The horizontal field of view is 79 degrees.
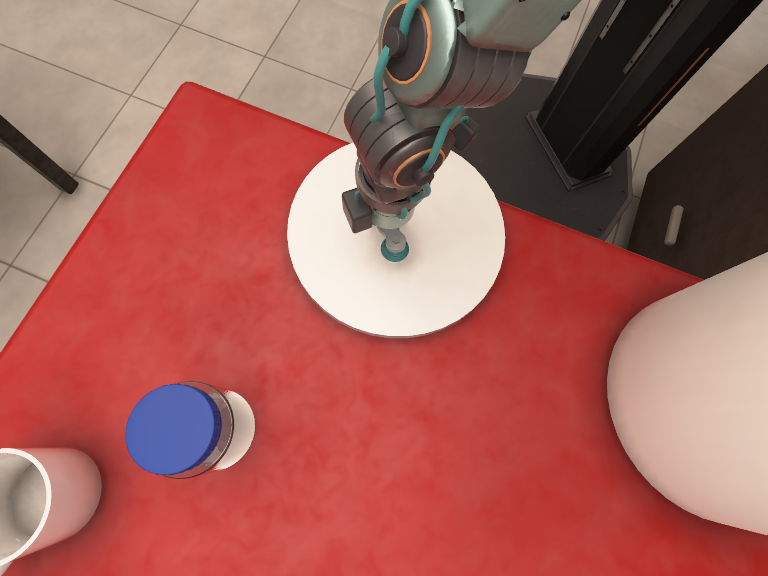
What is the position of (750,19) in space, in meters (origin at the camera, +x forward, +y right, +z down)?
(1.733, 1.360, -0.996)

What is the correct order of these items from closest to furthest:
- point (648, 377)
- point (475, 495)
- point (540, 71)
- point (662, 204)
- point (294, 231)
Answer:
point (648, 377) < point (475, 495) < point (294, 231) < point (662, 204) < point (540, 71)

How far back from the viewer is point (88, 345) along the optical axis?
53.5cm

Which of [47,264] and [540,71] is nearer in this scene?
[47,264]

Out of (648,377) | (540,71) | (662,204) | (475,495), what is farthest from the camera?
(540,71)

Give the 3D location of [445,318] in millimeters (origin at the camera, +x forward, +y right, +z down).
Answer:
(547, 72, 36)

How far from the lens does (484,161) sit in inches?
47.71

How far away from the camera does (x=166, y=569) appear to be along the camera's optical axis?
0.473m

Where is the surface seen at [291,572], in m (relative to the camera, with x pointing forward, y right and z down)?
(0.477, -0.094, 0.290)

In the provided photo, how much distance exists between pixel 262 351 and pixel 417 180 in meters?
0.297

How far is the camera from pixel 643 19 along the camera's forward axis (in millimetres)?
822

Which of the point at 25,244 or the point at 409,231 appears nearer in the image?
the point at 409,231

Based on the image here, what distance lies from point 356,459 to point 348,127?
0.346 metres

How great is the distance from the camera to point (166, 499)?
0.491 metres

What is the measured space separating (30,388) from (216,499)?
24.4 centimetres

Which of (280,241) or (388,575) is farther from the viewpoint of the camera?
(280,241)

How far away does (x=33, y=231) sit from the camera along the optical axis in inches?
53.96

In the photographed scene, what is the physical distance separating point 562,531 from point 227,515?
13.99 inches

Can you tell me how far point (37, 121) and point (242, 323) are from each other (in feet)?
4.698

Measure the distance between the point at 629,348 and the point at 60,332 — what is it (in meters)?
0.643

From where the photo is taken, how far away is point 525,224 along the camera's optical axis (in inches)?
23.76

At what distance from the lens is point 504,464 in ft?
1.694

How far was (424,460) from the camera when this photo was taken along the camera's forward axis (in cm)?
51.4
